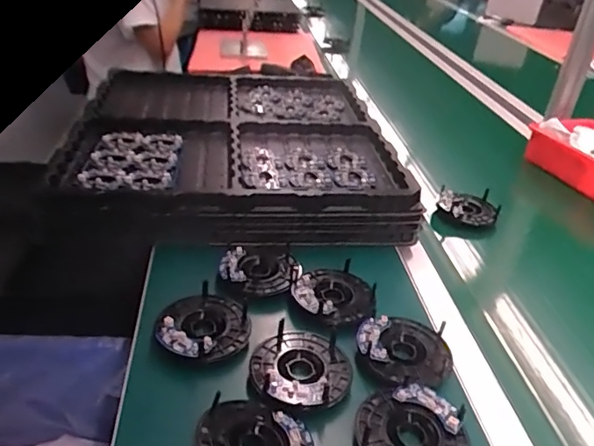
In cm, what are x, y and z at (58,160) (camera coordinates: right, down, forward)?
(-33.5, -8.8, 72.8)

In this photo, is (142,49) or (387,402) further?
(142,49)

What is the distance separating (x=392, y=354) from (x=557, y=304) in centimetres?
101.2

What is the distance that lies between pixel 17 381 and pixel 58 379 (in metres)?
0.06

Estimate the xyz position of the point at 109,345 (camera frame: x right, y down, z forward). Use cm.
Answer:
(-28.8, 18.8, 79.5)

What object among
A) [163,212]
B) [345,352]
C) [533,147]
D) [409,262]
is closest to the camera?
[345,352]

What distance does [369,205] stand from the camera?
0.73m

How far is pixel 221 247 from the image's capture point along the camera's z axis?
2.359 feet

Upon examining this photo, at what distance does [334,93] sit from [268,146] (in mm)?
320

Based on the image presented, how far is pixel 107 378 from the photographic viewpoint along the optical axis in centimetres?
79.7

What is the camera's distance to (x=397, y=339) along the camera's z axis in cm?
57.9

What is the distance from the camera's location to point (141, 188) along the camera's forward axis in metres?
0.74

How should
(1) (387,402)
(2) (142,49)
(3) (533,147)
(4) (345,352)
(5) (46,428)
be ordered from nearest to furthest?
(1) (387,402), (4) (345,352), (5) (46,428), (3) (533,147), (2) (142,49)

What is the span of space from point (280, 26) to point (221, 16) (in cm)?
28.4

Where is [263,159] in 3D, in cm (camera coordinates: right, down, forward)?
(-5.4, -10.3, 84.0)

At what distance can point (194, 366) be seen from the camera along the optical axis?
528 mm

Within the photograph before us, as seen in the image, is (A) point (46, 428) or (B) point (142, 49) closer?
(A) point (46, 428)

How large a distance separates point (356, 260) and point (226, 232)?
19.4 cm

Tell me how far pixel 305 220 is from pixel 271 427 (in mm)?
321

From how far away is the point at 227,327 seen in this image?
0.57 m

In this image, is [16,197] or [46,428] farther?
[46,428]

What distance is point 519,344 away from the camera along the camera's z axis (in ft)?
1.99

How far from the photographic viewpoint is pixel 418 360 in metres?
0.56
